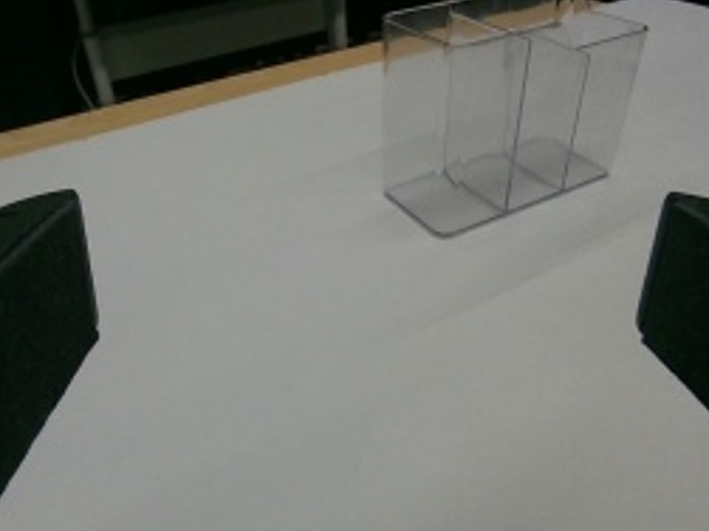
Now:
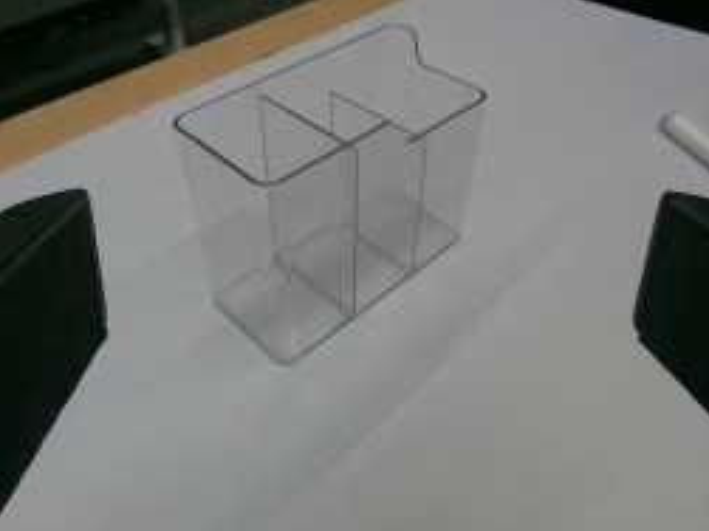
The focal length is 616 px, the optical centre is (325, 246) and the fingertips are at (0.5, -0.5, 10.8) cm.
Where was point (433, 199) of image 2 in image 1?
[585, 147]
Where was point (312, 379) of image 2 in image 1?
[464, 250]
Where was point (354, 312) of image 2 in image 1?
[506, 210]
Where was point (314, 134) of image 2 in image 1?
[491, 29]
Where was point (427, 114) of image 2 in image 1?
[591, 35]
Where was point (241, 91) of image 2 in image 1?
[435, 9]
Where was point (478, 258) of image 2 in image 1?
[625, 190]
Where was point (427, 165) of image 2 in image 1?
[585, 93]
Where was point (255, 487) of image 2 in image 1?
[409, 310]
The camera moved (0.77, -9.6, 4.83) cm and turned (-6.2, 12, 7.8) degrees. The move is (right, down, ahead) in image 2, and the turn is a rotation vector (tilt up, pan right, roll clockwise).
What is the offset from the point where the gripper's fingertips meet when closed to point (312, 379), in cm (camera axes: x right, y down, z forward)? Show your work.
Match in image 1: (464, 250)
Lens distortion: small
Without the rotation = (464, 250) rotated by (6.2, -12, -7.8) degrees = (328, 174)
Parallax in y = 174 - 379 = -205 px
Pixels from centre = 174 - 246 = -72 px
Depth = (focal length * move down - pixels from centre * move ahead) / parallax = (616 * (-9.6) - (-72) * 4.83) / (-205) = (-5913.6 - (-347.76)) / (-205) = -5565.84 / (-205) = 27.2 cm
Right of the camera = (x - centre x) * depth / focal length = (312 - 325) * 27.2 / 616 = -0.6 cm
Down from the camera = (y - centre y) * depth / focal length = (379 - 246) * 27.2 / 616 = 5.9 cm
From the fingertips = (right, down, depth) - fingertips = (-0.6, 5.9, 27.2) - (0.5, -0.5, 10.8) = (-1.1, 6.4, 16.4) cm
Between the fingers? no
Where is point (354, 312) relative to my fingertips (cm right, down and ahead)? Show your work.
Match in image 1: (506, 210)
Lens distortion: small
Without the rotation = (506, 210) rotated by (6.2, -12, -7.8) degrees = (363, 130)
Parallax in y = 130 - 312 = -182 px
Pixels from centre = 130 - 246 = -116 px
Depth = (focal length * move down - pixels from centre * move ahead) / parallax = (616 * (-9.6) - (-116) * 4.83) / (-182) = (-5913.6 - (-560.28)) / (-182) = -5353.32 / (-182) = 29.4 cm
Right of the camera = (x - centre x) * depth / focal length = (354 - 325) * 29.4 / 616 = 1.4 cm
Down from the camera = (y - centre y) * depth / focal length = (312 - 246) * 29.4 / 616 = 3.1 cm
From the fingertips = (right, down, depth) - fingertips = (1.4, 3.1, 29.4) - (0.5, -0.5, 10.8) = (0.9, 3.6, 18.6) cm
Between the fingers? no
